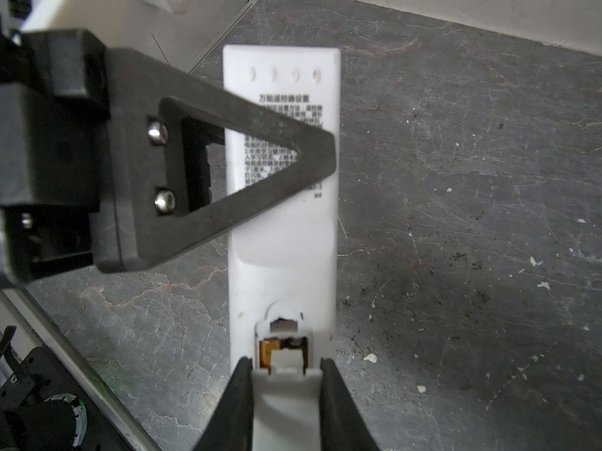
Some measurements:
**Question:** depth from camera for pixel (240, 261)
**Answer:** Around 10.6 cm

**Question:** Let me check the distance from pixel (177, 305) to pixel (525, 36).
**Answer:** Around 64.8 cm

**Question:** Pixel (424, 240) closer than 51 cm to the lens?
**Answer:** Yes

